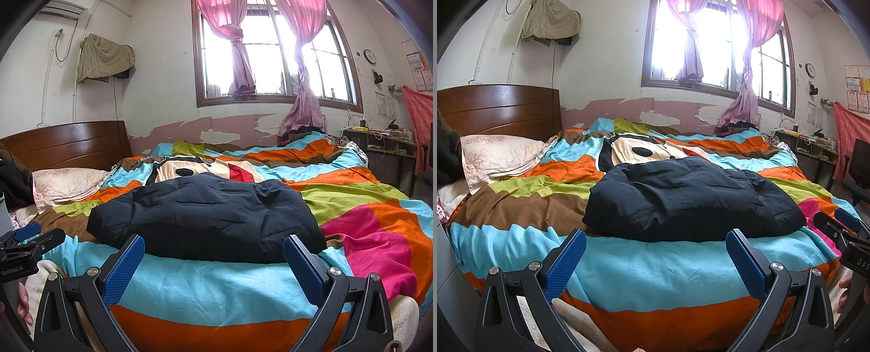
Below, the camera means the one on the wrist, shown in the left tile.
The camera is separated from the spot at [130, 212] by 372 millimetres.
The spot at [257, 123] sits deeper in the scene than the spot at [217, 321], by 1250 millimetres.
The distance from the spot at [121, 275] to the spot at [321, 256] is 301 millimetres.
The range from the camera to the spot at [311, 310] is 148 millimetres.
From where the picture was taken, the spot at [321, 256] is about 234 millimetres away.
